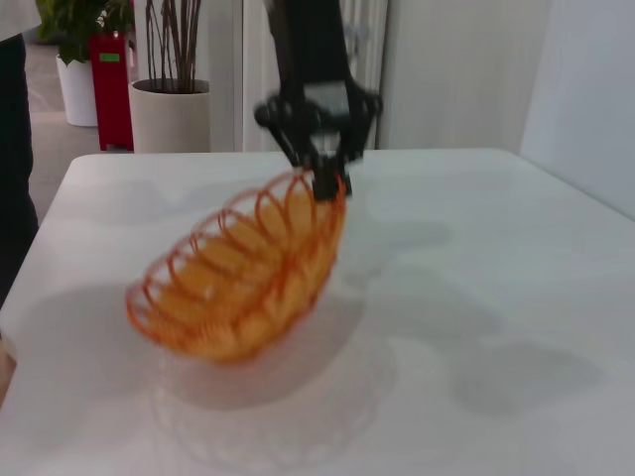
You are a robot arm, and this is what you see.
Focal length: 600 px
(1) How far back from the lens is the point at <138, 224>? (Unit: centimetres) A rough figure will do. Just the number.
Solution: 57
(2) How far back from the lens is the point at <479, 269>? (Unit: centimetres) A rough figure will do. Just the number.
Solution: 52
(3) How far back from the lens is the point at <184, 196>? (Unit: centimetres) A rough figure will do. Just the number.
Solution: 65
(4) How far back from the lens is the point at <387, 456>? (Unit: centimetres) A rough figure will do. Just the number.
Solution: 32
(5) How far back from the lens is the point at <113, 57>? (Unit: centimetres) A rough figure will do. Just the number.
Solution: 243
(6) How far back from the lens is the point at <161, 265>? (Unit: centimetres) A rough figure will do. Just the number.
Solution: 49
